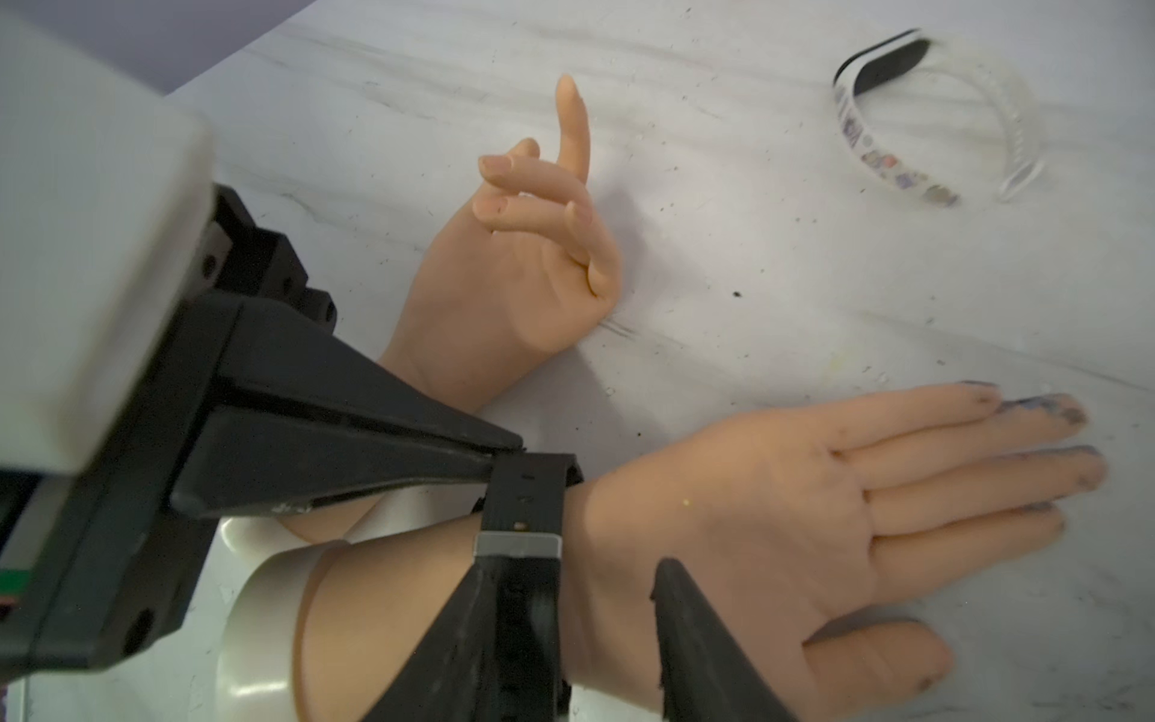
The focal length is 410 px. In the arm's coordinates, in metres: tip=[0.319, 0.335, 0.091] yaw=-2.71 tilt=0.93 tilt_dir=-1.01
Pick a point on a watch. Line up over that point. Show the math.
Watch: pixel (524, 499)
Where the gripper would land: (583, 582)
Error right in the picture ~ -0.014 m
Error up in the picture ~ 0.018 m
Picture right, in the arm's axes = (cos(yaw), sin(yaw)) = (cos(-2.71), sin(-2.71)) = (-0.908, -0.418)
Picture up, in the arm's axes = (-sin(yaw), cos(yaw)) = (0.418, -0.908)
Move = error right * picture right + error up * picture up = -0.014 * (-0.908, -0.418) + 0.018 * (0.418, -0.908) = (0.020, -0.010) m
Goal = tip + move = (0.319, 0.335) + (0.020, -0.010) = (0.339, 0.325) m
Distance to move = sqrt(0.020**2 + (-0.010)**2) = 0.022 m
Lined up already (within 0.02 m)? 0.022 >= 0.02, so no
